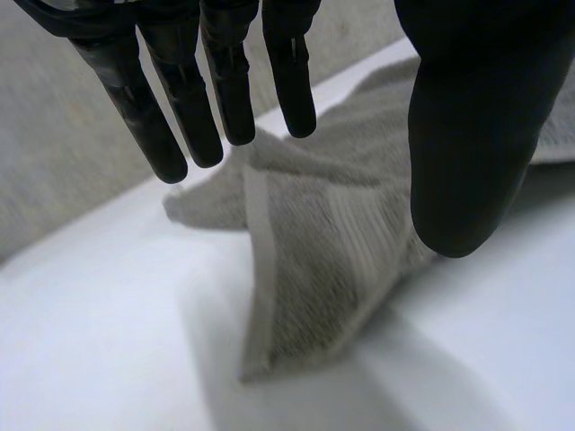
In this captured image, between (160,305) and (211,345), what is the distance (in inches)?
3.44

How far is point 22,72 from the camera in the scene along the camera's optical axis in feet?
1.745

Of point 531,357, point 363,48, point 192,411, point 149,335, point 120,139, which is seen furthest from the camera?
point 363,48

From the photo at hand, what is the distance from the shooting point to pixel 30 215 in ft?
1.948

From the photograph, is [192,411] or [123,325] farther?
[123,325]

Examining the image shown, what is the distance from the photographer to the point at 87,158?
1.979 feet

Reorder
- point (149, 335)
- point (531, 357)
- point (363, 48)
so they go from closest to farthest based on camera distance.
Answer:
point (531, 357), point (149, 335), point (363, 48)

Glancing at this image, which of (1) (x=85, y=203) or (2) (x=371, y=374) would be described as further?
(1) (x=85, y=203)

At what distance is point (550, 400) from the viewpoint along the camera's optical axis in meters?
0.201

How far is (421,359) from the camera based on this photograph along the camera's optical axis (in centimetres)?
24.2

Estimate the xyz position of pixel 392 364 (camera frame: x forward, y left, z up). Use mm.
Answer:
(247, -73, -102)

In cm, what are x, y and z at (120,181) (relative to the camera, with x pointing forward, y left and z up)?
(63.6, 30.3, 6.7)

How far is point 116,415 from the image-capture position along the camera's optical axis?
0.276 metres

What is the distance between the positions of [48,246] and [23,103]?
22.6 cm

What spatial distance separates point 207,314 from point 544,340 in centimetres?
26.4

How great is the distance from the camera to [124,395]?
0.288 meters

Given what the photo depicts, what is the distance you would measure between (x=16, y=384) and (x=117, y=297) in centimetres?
11.3

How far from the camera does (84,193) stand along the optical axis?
0.617 meters

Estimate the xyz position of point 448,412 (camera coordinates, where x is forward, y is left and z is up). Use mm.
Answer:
(213, -98, -118)

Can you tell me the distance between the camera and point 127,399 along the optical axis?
0.285 metres

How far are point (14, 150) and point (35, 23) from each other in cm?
19.5

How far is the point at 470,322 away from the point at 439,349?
3.2cm

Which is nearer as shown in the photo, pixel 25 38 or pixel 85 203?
pixel 25 38
